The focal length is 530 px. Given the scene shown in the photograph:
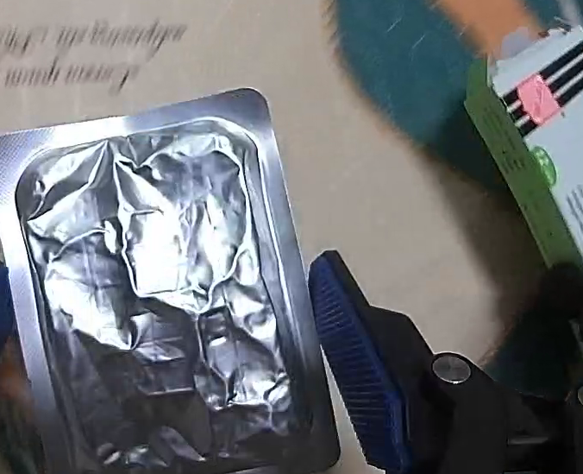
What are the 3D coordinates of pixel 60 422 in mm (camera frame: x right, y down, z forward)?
(-51, 46, 112)

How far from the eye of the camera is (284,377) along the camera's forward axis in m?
0.13

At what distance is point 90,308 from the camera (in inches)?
4.56

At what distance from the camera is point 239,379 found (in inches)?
4.95

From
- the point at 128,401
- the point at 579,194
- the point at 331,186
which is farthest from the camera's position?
the point at 331,186

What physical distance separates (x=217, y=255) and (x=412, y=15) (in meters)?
0.16

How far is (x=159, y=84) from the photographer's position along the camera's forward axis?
0.618 ft

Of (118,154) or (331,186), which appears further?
(331,186)

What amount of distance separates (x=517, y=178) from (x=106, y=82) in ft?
0.51

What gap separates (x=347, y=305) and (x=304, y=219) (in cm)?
8.6

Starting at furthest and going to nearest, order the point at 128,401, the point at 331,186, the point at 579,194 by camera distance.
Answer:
1. the point at 331,186
2. the point at 579,194
3. the point at 128,401

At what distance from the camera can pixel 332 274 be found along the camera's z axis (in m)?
0.12

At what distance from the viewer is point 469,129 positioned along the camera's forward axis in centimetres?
22.2

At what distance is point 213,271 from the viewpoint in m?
0.13

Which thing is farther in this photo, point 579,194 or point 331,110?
point 331,110

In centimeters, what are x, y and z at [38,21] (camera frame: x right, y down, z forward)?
(-9.8, -8.4, 17.8)

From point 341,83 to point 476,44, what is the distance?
0.08 metres

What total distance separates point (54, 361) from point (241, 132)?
0.07 meters

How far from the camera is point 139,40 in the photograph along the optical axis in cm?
18.9

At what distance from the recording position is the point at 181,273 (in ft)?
0.41

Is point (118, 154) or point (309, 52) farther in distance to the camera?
point (309, 52)

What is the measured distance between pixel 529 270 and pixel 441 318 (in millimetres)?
50

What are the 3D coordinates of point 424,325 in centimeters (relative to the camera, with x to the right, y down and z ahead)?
(5.2, 3.5, 19.9)
